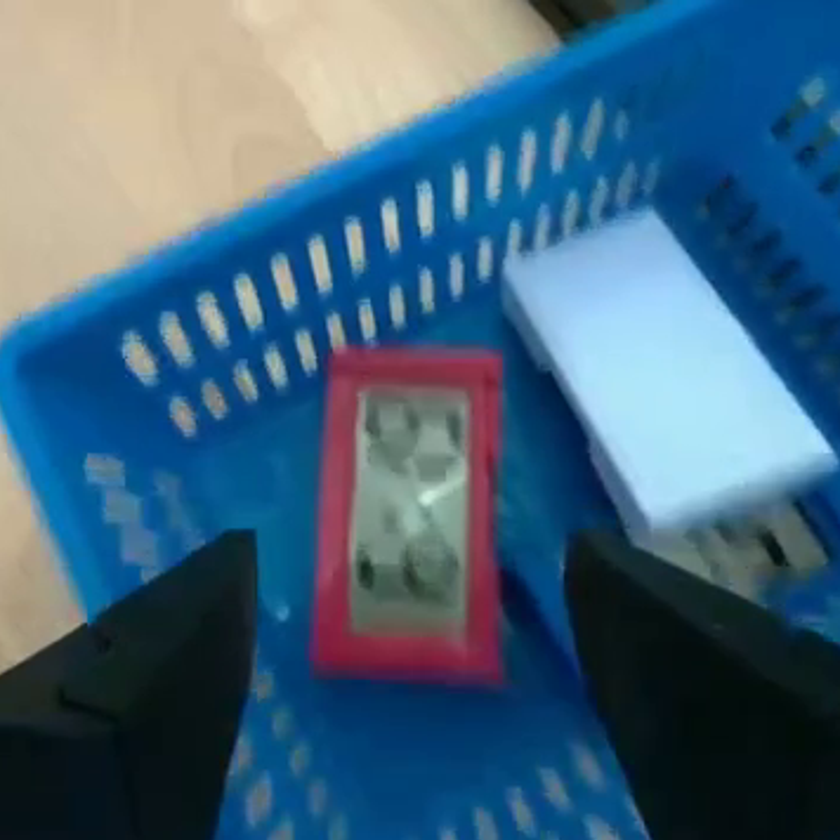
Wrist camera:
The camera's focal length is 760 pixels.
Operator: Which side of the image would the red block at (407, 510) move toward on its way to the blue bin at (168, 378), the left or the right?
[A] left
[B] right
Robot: [A]
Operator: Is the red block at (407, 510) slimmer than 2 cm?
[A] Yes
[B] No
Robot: [B]
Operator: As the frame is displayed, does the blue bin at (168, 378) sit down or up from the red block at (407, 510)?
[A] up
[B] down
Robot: [A]
